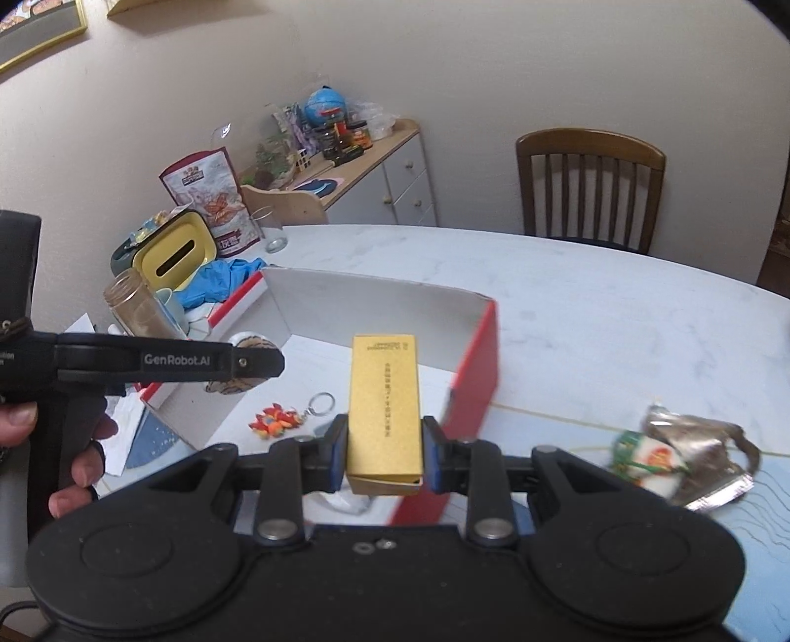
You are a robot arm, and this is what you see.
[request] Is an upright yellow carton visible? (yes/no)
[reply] yes
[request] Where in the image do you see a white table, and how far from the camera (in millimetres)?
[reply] [616, 306], 387 mm
